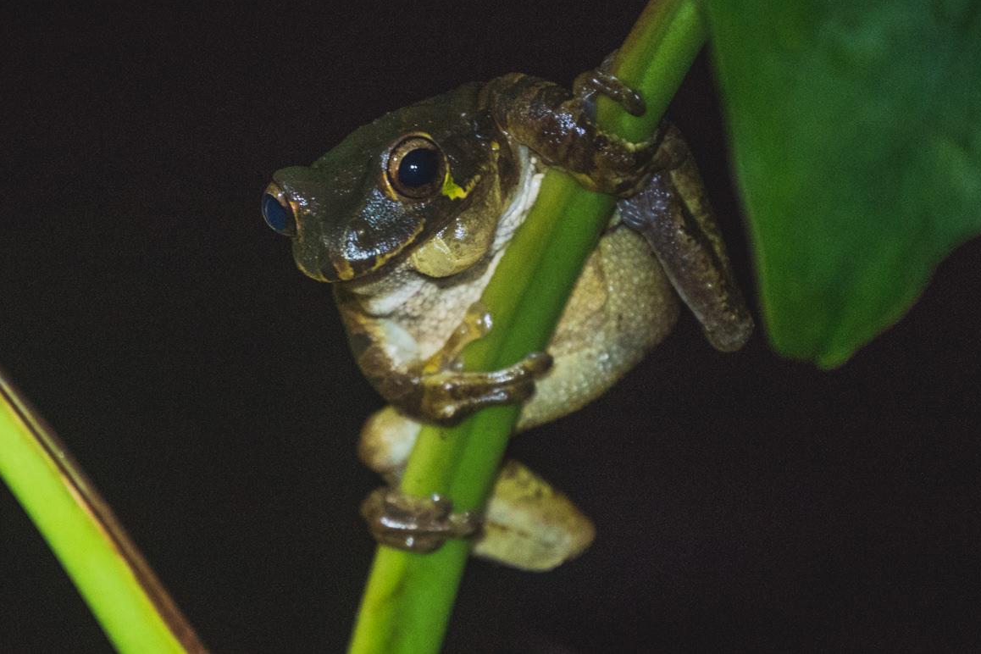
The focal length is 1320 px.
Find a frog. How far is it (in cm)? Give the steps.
Location: (450, 247)
Opposite edges: (432, 550), (546, 80)
Size in pixels = √((546 - 432)² + (550 - 80)²) = 484 px
Actual size ≈ 5.0 cm
Distance = focal length · actual size / size in pixels = 1320 · 5.0 / 484 = 13.6 cm
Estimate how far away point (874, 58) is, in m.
0.08
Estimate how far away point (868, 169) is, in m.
0.08
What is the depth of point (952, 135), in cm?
8.1
